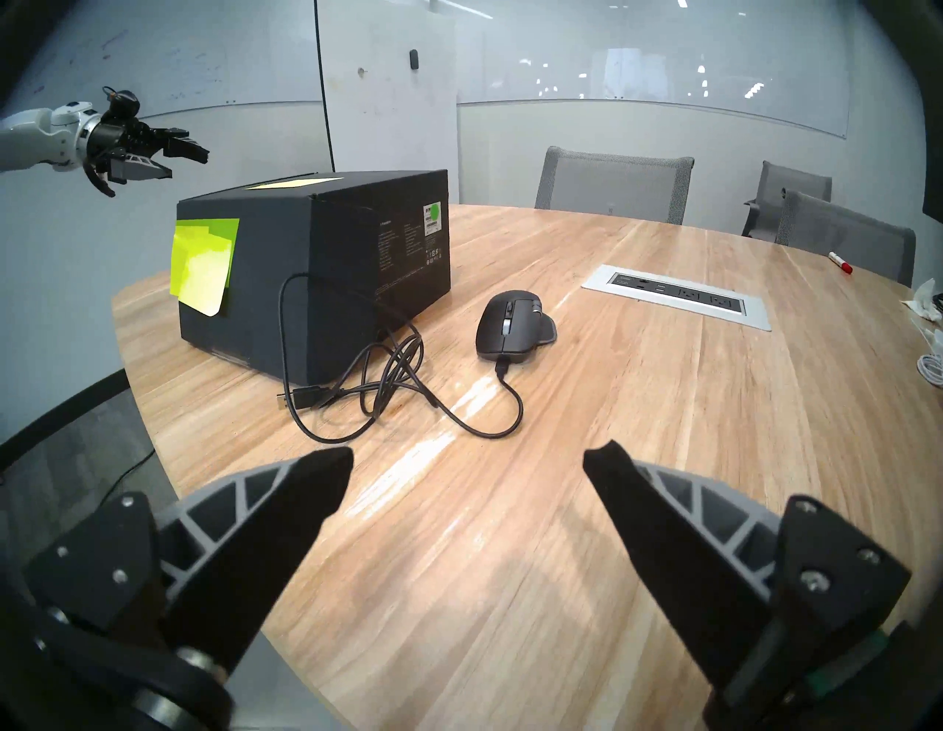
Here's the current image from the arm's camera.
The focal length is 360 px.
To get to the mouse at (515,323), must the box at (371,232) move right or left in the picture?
right

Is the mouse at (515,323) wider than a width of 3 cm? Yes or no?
yes

